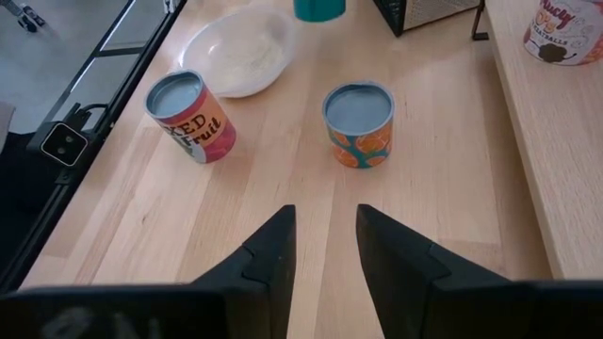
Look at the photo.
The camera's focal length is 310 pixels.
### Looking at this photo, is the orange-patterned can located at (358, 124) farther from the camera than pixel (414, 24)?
No

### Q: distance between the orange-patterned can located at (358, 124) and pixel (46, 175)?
41.3cm

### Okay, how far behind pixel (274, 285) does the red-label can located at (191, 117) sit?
23.8cm

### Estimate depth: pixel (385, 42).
39.0cm

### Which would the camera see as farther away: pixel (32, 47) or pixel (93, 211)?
Pixel (32, 47)

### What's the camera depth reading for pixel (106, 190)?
37.2cm

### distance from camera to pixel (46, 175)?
40.2cm

